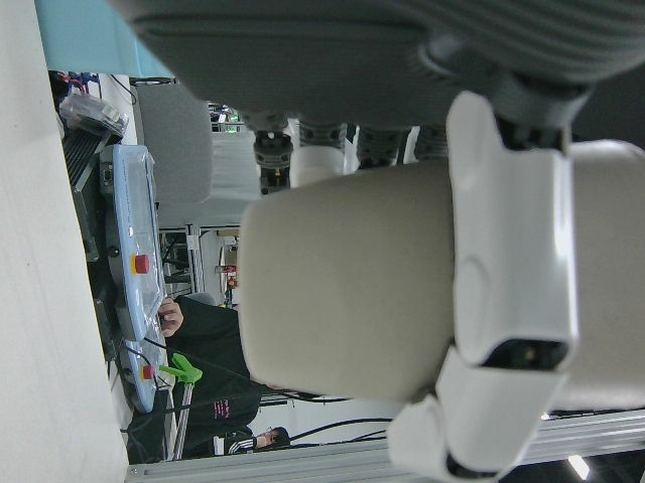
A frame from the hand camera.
Input: So how far away from us is point (137, 363) in this picture in mm?
Output: 914
Input: Which is nearer to us in this shot, point (284, 248) or point (129, 380)?
Output: point (284, 248)
Input: Identify the one closer to the camera: point (110, 326) or point (356, 329).
Output: point (356, 329)
Input: What distance is point (276, 469) from the camera at in mm?
Output: 678
Input: Where along the depth axis is point (531, 405), counting from the camera in mm?
Output: 85
Input: I'm wondering how far point (276, 469) is from point (129, 380). I need it in mm.
Output: 410
